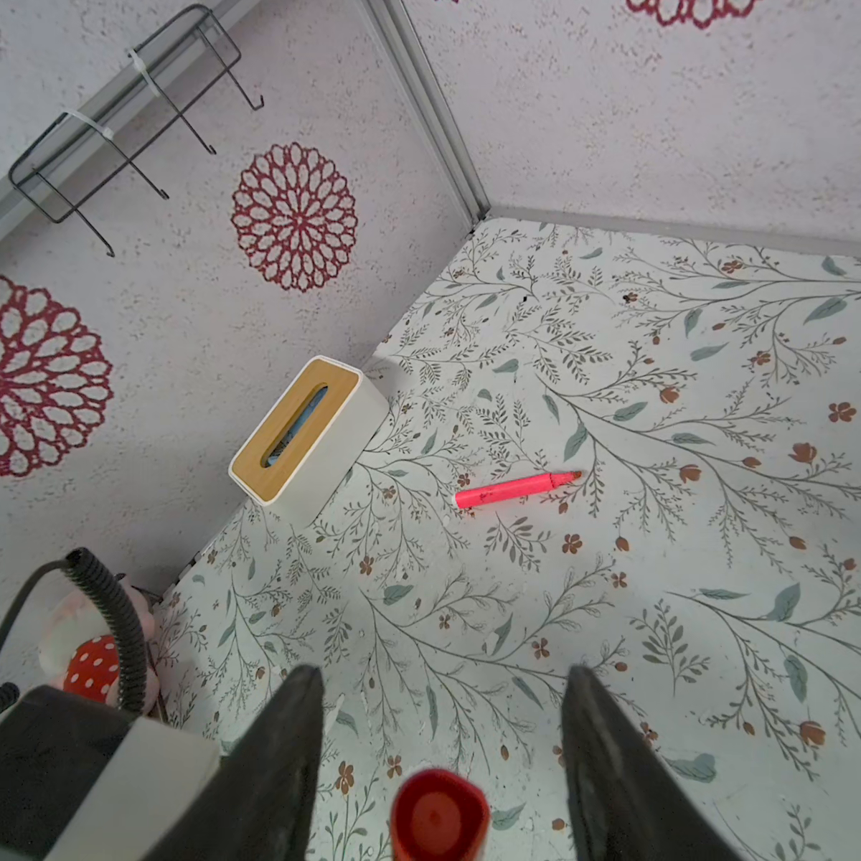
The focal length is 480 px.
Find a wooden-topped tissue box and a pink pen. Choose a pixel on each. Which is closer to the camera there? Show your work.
Wooden-topped tissue box: pixel (315, 432), depth ≈ 54.2 cm
Pink pen: pixel (516, 488), depth ≈ 43.4 cm
Comparison: 43.4 < 54.2
Answer: pink pen
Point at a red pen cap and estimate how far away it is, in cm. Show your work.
Pixel: (440, 814)
Edge pixels: (390, 815), (488, 815)
Apparent span = 488 − 390 = 98 px
Real span ≈ 1.8 cm
Distance from the camera = focal length × real span ÷ apparent span = 480 × 1.8 ÷ 98 = 8.8 cm
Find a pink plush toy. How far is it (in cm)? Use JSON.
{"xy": [76, 643], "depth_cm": 52.4}
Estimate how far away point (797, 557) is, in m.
0.31
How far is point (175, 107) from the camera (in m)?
0.49
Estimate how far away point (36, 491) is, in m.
0.56
